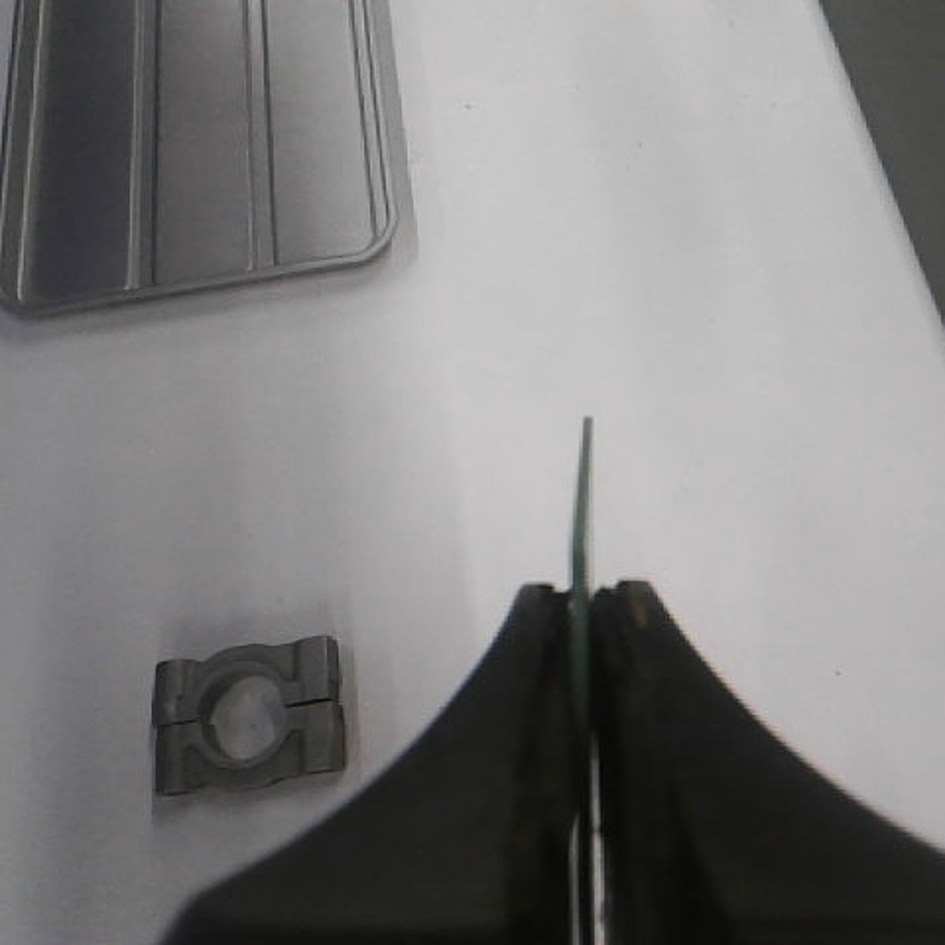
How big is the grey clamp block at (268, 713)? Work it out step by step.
True size ≈ 5.3 cm
Edge pixels: (154, 723), (341, 707)
Size in pixels = √((341 − 154)² + (723 − 707)²) = 188 px
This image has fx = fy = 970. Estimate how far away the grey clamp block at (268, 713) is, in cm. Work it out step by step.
Depth = focal length × true size / size in pixels = 970 × 5.3 / 188 = 27.3 cm
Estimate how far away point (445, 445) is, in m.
0.323
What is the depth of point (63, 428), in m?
0.329
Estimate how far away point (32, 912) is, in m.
0.271
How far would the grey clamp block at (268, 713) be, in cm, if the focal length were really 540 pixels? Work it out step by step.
Depth = focal length × true size / size in pixels = 540 × 5.3 / 188 = 15.2 cm
